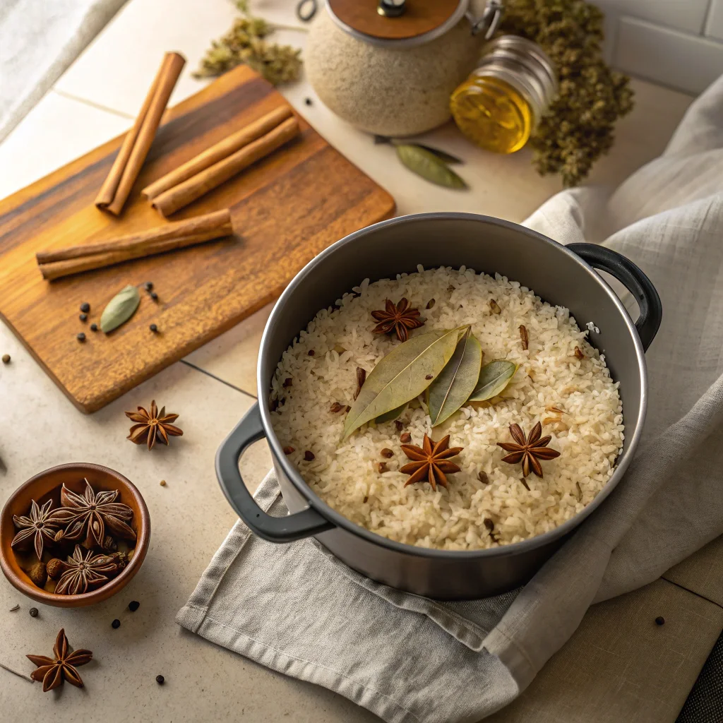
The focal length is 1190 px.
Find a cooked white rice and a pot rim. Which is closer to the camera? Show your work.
Cooked white rice: pixel (465, 428), depth: about 59.1 cm
Pot rim: pixel (418, 549), depth: about 51.6 cm
Comparison: 51.6 < 59.1
Closer to the camera: pot rim
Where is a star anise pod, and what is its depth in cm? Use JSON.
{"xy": [96, 515], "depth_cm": 60.8}
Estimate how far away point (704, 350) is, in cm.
64.9
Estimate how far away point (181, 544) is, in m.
0.64
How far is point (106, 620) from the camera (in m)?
0.61
